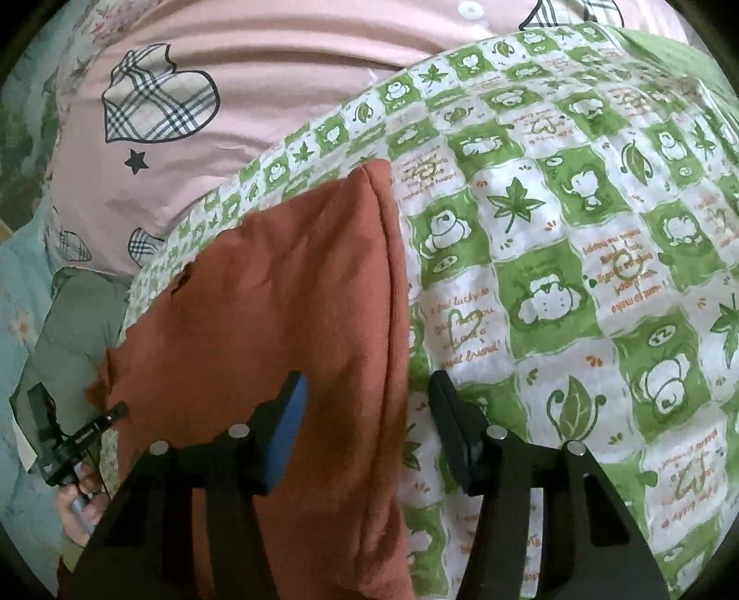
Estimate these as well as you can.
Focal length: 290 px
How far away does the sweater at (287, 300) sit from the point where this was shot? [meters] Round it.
0.16 m

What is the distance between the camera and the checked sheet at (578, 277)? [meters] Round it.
0.09 m

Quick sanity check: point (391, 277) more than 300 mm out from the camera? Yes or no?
no

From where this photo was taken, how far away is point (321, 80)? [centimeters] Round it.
25 cm

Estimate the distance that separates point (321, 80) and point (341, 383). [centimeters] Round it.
32 cm

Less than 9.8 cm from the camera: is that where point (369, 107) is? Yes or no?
no

